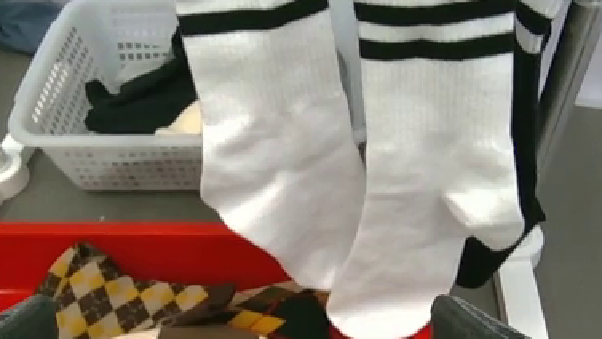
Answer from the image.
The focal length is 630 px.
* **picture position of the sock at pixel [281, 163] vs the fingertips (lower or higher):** higher
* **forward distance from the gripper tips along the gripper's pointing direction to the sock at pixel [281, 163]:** 6.3 inches
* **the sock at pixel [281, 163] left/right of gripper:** right
